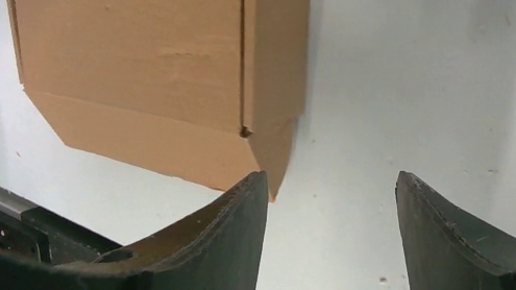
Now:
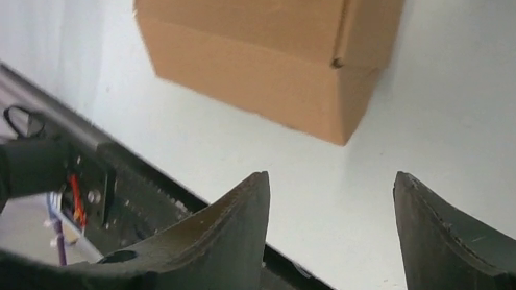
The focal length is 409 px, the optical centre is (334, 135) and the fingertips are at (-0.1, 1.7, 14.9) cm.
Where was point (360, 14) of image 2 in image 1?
[260, 77]
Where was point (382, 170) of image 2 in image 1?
[317, 212]
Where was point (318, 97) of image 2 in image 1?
[235, 164]
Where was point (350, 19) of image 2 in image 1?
[250, 87]
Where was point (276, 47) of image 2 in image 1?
[181, 117]
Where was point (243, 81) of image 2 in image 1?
[155, 152]
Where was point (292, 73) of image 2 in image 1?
[203, 142]
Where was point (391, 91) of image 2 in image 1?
[312, 136]
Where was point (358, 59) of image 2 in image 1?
[268, 119]
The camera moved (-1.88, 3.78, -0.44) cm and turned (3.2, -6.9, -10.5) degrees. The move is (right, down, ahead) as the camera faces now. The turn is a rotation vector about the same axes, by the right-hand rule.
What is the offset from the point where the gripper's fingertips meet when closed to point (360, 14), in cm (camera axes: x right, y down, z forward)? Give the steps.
In image 1: (260, 77)
Lens distortion: small
Corrected for the turn = (260, 77) rotated by (-3.2, 6.9, 10.5) degrees = (320, 93)
Disparity in y = 93 - 14 = 79 px
Pixels from centre = 93 - 135 = -42 px
Depth = (focal length * move down - pixels from centre * move ahead) / disparity = (409 * 3.78 - (-42) * (-0.44)) / 79 = (1546.02 - 18.48) / 79 = 1527.54 / 79 = 19.3 cm
Right of the camera = (x - centre x) * depth / focal length = (360 - 334) * 19.3 / 409 = 1.2 cm
Down from the camera = (y - centre y) * depth / focal length = (14 - 135) * 19.3 / 409 = -5.7 cm
From the fingertips = (right, down, depth) - fingertips = (1.2, -5.7, 19.3) - (-0.1, 1.7, 14.9) = (1.3, -7.4, 4.4) cm
Between the fingers? no
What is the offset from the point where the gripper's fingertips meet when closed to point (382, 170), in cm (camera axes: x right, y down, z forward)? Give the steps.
In image 1: (317, 212)
Lens distortion: small
Corrected for the turn = (317, 212) rotated by (-3.2, 6.9, 10.5) degrees = (350, 236)
Disparity in y = 236 - 170 = 66 px
Pixels from centre = 236 - 135 = 101 px
Depth = (focal length * move down - pixels from centre * move ahead) / disparity = (409 * 3.78 - 101 * (-0.44)) / 66 = (1546.02 - (-44.44)) / 66 = 1590.46 / 66 = 24.1 cm
Right of the camera = (x - centre x) * depth / focal length = (382 - 334) * 24.1 / 409 = 2.8 cm
Down from the camera = (y - centre y) * depth / focal length = (170 - 135) * 24.1 / 409 = 2.1 cm
From the fingertips = (right, down, depth) - fingertips = (2.8, 2.1, 24.1) - (-0.1, 1.7, 14.9) = (2.9, 0.4, 9.2) cm
Between the fingers? no
